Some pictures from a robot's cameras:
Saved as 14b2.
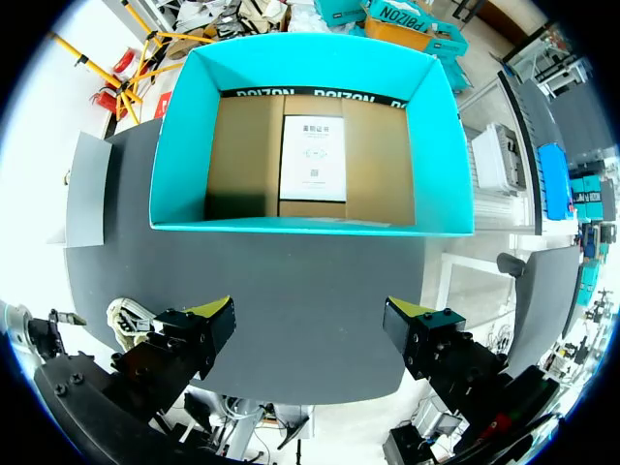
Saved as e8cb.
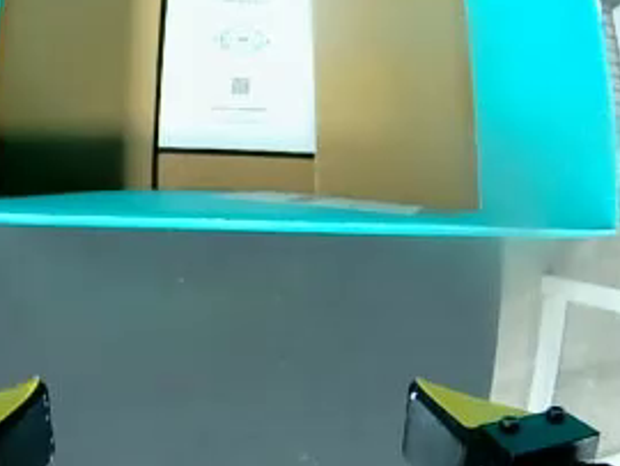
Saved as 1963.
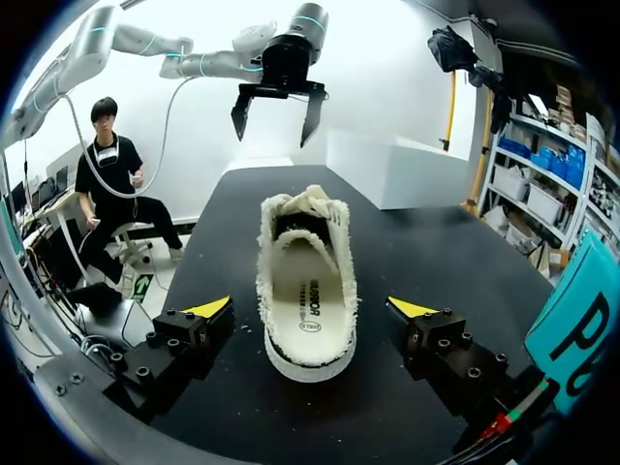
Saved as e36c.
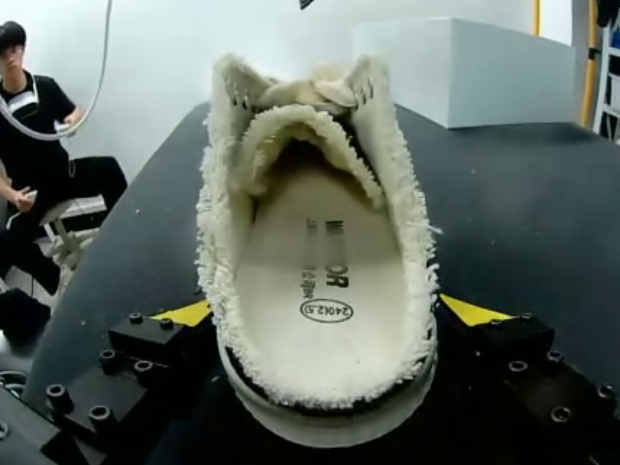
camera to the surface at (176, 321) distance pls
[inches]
3.6 in
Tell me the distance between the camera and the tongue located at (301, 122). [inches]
4.7 in
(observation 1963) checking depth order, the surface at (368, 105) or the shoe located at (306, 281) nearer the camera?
the shoe located at (306, 281)
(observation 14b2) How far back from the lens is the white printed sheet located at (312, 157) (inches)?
13.8 in
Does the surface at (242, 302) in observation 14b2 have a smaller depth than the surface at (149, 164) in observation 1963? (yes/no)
yes
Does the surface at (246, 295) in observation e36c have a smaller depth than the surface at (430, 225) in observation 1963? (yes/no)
yes
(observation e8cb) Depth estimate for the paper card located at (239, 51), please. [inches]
13.5 in
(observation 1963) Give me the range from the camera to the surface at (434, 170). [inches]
15.7 in
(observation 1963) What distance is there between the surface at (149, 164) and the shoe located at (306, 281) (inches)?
69.5 in
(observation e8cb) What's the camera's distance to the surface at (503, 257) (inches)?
15.2 in
